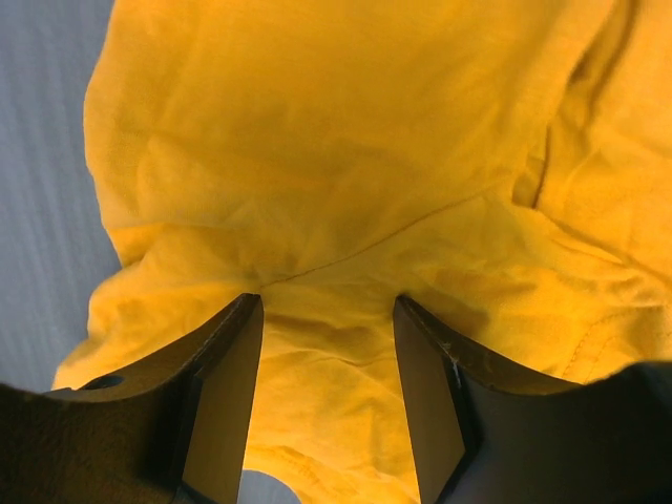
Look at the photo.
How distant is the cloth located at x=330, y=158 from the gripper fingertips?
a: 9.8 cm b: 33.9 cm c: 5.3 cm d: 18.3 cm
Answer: c
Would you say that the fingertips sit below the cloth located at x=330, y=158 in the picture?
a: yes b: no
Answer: a
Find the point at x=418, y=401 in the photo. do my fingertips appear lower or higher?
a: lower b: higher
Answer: b
